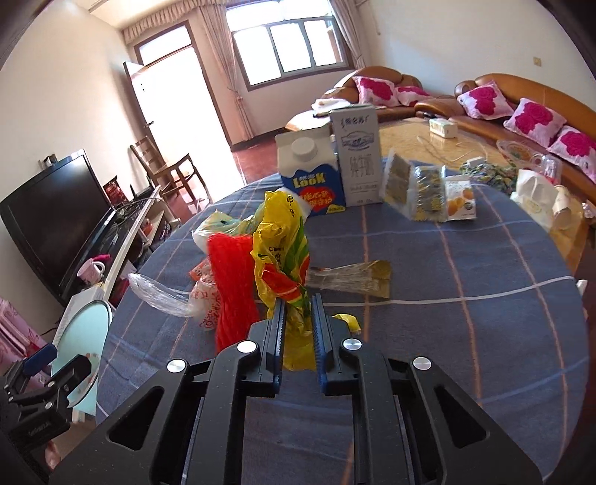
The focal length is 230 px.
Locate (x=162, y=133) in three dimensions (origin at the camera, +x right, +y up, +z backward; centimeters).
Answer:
(-170.4, 143.4, -235.4)

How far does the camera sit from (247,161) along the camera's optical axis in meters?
2.682

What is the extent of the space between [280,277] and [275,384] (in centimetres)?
5.7

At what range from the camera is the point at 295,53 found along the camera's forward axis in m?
2.693

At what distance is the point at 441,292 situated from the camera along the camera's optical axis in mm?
170

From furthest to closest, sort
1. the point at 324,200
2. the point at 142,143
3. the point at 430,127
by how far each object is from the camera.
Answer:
the point at 142,143, the point at 430,127, the point at 324,200

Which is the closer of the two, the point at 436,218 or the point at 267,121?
the point at 436,218

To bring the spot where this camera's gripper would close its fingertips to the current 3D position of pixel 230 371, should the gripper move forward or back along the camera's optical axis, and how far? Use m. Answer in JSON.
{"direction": "back", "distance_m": 0.066}

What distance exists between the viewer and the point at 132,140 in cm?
184.0

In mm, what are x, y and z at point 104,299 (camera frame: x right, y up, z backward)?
(-658, -190, -580)

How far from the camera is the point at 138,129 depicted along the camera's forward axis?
199.0 cm

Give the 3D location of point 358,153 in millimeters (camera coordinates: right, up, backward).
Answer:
(77, 109, -254)

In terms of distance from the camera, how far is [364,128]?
0.231 metres

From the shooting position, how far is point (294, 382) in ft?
0.497

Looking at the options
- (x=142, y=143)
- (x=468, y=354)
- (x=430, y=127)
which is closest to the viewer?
(x=468, y=354)

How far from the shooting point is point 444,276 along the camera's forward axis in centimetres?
18.1

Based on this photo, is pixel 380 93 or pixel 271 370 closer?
pixel 271 370

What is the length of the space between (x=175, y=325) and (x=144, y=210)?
3.977 feet

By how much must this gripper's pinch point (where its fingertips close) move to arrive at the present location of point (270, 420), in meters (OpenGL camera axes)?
(-0.018, -0.090, -0.001)

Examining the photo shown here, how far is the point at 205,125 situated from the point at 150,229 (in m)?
2.462

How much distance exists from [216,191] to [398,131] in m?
1.818

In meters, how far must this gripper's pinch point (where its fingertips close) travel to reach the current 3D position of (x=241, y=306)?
0.054

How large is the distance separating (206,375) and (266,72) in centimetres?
384.2

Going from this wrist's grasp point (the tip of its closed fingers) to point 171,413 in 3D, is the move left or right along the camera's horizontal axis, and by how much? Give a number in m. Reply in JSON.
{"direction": "left", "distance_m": 0.035}

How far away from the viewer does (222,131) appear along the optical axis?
3088 millimetres

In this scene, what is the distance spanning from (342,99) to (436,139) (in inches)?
65.84

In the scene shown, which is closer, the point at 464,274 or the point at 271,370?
the point at 271,370
